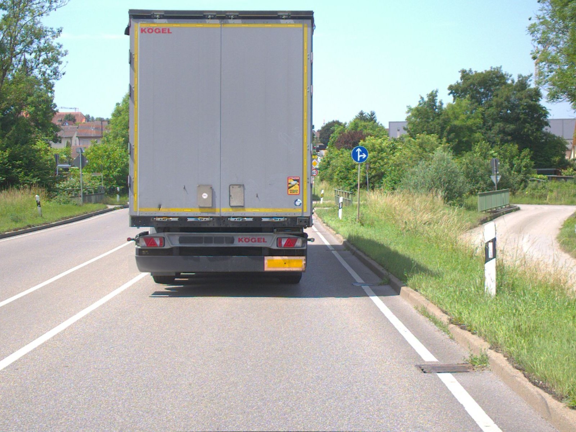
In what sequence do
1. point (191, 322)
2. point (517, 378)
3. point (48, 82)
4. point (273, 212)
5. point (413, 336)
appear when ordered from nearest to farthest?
1. point (517, 378)
2. point (413, 336)
3. point (191, 322)
4. point (273, 212)
5. point (48, 82)

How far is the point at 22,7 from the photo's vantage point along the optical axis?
74.5 meters

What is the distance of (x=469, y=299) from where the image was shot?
14.4m

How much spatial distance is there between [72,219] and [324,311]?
3408cm

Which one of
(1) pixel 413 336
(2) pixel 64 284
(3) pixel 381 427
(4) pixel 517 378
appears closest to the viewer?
(3) pixel 381 427

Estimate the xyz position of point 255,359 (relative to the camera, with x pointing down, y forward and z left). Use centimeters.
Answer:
(129, 1123, 30)

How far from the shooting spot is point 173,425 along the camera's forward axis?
8013 mm

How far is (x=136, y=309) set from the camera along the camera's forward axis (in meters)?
16.0

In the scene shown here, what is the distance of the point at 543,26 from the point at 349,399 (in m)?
39.2

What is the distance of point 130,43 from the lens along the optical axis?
16.4 meters

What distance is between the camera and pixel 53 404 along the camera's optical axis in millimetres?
8826

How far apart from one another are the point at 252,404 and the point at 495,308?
495 cm

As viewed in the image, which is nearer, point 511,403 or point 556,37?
point 511,403

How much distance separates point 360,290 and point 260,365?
8512mm

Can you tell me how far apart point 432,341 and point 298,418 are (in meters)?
4.49

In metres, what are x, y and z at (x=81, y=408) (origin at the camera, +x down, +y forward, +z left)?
(1.35, 8.71, 1.46)

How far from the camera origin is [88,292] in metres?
18.3

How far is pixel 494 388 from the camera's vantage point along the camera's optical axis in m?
9.57

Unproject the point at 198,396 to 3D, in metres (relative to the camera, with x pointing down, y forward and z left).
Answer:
(1.34, 9.20, 0.67)

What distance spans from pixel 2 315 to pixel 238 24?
4908 millimetres

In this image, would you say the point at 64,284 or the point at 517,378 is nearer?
the point at 517,378

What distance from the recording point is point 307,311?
1586 cm

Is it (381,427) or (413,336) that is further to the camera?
(413,336)
